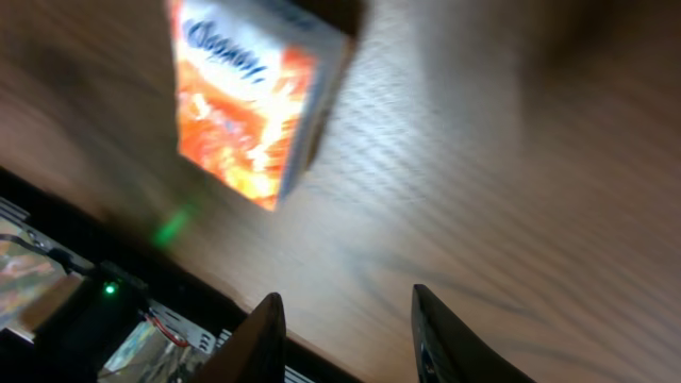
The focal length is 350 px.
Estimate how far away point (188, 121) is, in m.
0.13
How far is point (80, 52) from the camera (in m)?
0.17
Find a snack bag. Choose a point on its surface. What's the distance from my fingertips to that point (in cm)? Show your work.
Where the fingertips would meet: pixel (336, 316), depth ~ 9.5 cm
Snack bag: pixel (259, 53), depth ~ 10.2 cm
Forward = object depth - fingertip depth = 10.2 - 9.5 = 0.7 cm
Right of the fingertips ~ -2.3 cm
Down from the fingertips ~ -7.5 cm
Total distance = sqrt(forward**2 + right**2 + down**2) = sqrt(0.7**2 + (-2.3)**2 + (-7.5)**2) = 7.9 cm
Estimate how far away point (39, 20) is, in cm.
16.7
